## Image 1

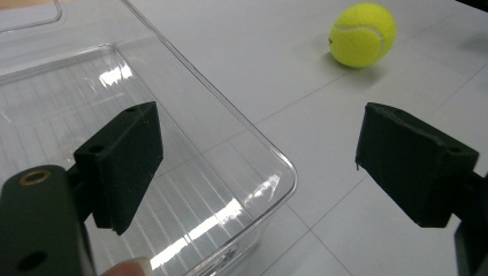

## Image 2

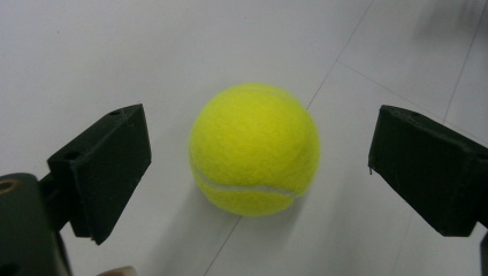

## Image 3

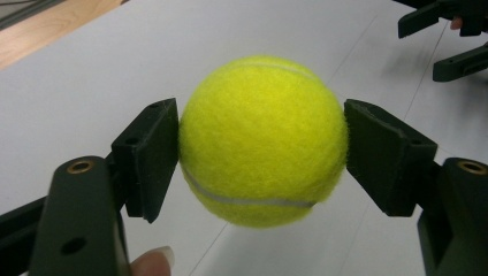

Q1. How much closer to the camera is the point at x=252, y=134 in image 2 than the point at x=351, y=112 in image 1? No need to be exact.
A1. 0.14m.

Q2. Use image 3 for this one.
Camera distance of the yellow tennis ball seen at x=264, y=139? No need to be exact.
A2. 0.07m.

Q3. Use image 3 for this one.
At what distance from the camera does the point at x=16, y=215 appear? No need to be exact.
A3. 0.06m.

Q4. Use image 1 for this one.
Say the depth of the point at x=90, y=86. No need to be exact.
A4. 0.23m.

